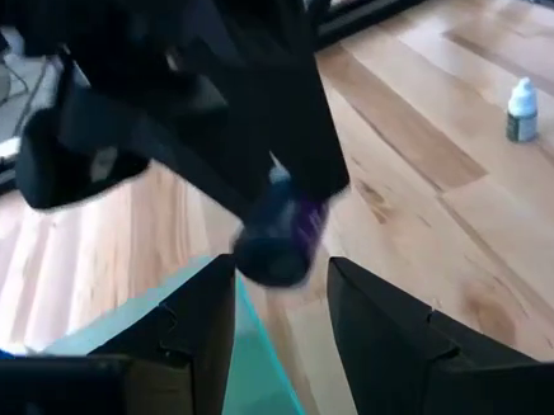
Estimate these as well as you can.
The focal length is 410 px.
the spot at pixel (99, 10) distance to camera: 12 cm
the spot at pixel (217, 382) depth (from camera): 8 cm
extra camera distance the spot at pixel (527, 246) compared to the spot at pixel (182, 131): 14 cm
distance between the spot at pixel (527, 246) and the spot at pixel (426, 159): 11 cm
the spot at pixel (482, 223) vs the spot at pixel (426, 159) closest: The spot at pixel (482, 223)
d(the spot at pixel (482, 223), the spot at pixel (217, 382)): 25 cm
